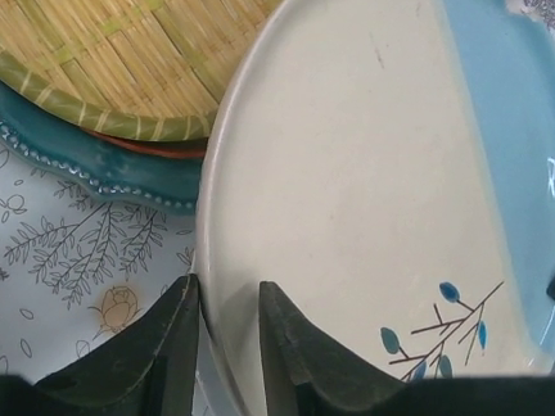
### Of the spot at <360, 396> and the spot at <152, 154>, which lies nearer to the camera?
The spot at <360, 396>

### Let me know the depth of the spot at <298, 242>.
About 0.173 meters

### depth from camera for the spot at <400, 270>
About 0.201 meters

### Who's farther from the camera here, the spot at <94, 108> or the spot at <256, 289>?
The spot at <94, 108>

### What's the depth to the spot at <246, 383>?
About 0.156 meters

